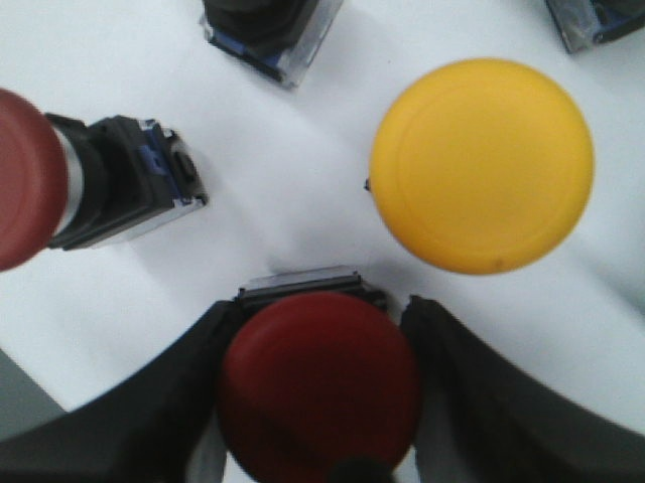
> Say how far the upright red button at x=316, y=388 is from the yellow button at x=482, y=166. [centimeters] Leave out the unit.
5
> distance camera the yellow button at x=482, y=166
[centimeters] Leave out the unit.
9
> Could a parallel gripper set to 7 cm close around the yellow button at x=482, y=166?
yep
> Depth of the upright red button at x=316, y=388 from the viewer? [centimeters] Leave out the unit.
9
